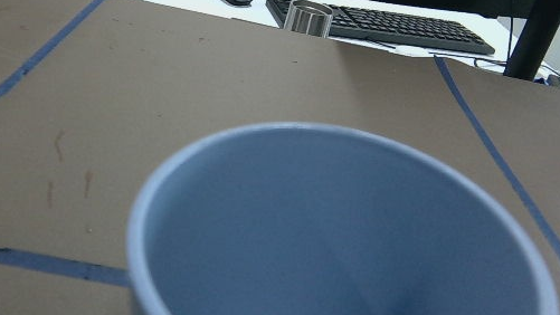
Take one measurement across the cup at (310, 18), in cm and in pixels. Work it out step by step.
Physical size ≈ 5.6 cm
Endpoints: (287, 13), (330, 22)
Apparent size = sqrt((330 - 287)^2 + (22 - 13)^2) = 44 px
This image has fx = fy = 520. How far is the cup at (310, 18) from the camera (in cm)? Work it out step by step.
Depth = focal length * physical size / apparent size = 520 * 5.6 / 44 = 66.2 cm
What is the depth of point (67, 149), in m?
0.335
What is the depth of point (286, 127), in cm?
19.1
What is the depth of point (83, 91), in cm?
40.2
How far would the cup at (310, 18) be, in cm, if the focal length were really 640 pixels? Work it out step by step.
Depth = focal length * physical size / apparent size = 640 * 5.6 / 44 = 81.5 cm
